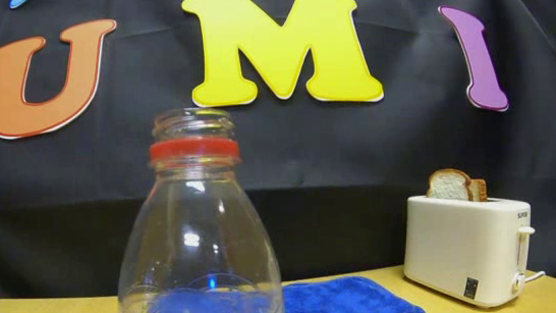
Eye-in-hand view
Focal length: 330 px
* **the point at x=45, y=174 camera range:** 43.4 centimetres
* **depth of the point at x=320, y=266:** 51.5 centimetres
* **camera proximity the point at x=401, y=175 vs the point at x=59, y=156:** the point at x=59, y=156
